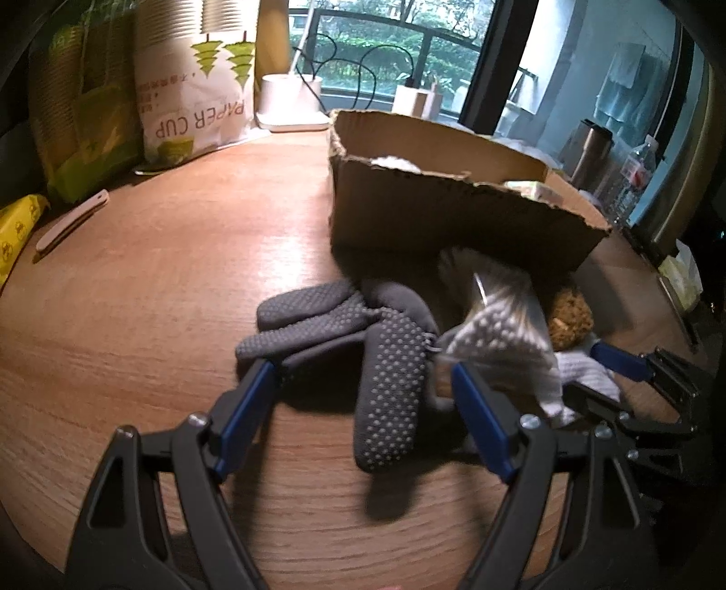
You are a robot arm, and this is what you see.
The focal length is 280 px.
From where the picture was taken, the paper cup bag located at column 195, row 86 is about 7.1 in away.
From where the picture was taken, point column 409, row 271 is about 7.3 in away.
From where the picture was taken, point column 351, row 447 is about 4.3 in away.
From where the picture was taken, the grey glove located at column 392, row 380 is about 4.0 in away.
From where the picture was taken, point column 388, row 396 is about 3.9 in away.
